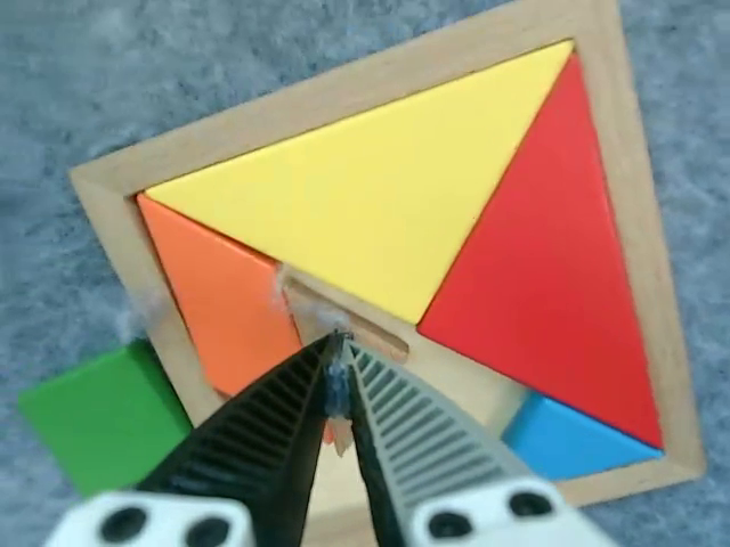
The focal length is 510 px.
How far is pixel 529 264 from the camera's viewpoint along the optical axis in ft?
0.36

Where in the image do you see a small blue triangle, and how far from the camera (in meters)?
(570,439), 0.123 meters

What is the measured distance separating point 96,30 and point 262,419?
3.54 inches

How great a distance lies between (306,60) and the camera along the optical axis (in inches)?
4.36

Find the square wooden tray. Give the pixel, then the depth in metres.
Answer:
[342,86], 0.104 metres

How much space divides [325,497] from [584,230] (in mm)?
95

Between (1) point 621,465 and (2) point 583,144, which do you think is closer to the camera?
(2) point 583,144

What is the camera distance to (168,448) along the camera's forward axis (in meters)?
0.13

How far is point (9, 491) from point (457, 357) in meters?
0.13

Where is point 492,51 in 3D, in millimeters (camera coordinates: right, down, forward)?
(25, -43, 101)

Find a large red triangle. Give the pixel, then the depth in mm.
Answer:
[548, 285], 112 mm

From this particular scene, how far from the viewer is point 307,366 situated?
11.0 cm

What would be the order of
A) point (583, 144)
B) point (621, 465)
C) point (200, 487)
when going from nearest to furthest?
1. point (200, 487)
2. point (583, 144)
3. point (621, 465)

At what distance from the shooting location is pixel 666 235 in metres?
0.12

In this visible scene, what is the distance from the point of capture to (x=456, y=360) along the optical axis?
12.7cm

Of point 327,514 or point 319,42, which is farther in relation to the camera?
point 327,514

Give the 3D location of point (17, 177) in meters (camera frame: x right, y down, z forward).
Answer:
(-0.081, -0.023, 0.121)

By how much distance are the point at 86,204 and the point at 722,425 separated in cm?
16.2

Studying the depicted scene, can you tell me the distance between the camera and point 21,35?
112 millimetres

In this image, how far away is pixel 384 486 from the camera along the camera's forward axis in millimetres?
82

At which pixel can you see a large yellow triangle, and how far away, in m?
(365, 205), 0.109 m
